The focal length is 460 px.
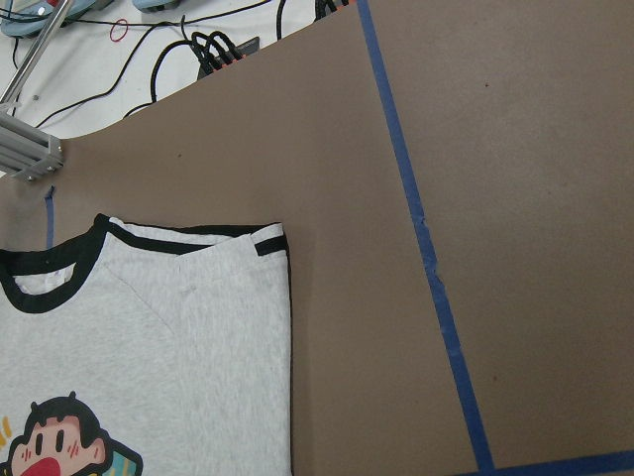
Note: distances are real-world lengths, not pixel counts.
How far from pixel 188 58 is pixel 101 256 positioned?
13.18 inches

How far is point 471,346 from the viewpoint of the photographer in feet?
1.017

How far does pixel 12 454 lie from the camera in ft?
1.478

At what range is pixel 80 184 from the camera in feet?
1.699

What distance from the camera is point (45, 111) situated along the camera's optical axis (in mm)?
769

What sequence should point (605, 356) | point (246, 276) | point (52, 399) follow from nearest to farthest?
point (605, 356) < point (246, 276) < point (52, 399)

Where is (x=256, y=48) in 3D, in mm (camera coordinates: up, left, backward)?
(235, 78, -571)

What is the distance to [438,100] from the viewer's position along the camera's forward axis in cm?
36.8

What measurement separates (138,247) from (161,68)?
34.5 cm

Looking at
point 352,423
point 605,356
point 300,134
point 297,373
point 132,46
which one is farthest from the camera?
point 132,46

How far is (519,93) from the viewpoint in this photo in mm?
343

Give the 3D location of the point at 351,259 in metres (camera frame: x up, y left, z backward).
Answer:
(-0.018, -0.026, -0.363)

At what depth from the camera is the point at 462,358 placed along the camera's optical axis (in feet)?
1.017

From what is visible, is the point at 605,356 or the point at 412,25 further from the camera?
the point at 412,25

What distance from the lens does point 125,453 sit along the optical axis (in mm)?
397

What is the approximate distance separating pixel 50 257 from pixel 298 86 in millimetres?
329

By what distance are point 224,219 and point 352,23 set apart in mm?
217

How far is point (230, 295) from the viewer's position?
0.396 meters

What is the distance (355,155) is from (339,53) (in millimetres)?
107

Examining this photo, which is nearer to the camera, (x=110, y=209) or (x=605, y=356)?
(x=605, y=356)

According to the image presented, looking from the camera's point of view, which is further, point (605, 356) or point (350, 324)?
point (350, 324)

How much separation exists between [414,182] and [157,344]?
26.8cm

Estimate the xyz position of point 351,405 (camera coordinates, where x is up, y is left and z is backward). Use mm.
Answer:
(-122, -24, -333)
